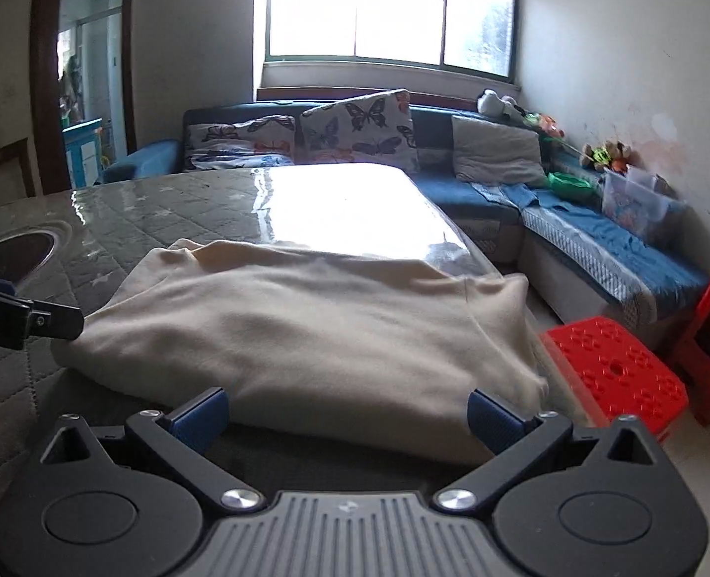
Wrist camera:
Q: Tell me which of the surface at (141,144) and the surface at (376,446) is more distant from the lens. Return JSON.
A: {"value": "surface at (141,144)"}
Q: 3 meters — is the surface at (589,178) closer than that to the camera? Return JSON.
A: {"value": true}
Q: Need the farther of the surface at (314,49) and the surface at (533,258) from the camera. Return JSON.
A: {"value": "surface at (314,49)"}
Q: What's the camera depth reading for the surface at (503,145) (m)? Return JSON.
A: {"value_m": 1.96}
Q: Could you tell me how far apart the surface at (141,144) and the surface at (533,258) really are (m)? Return JSON.
A: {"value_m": 2.32}
Q: The surface at (133,88) is how far from the camera (m)? Return JSON.
A: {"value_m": 1.73}
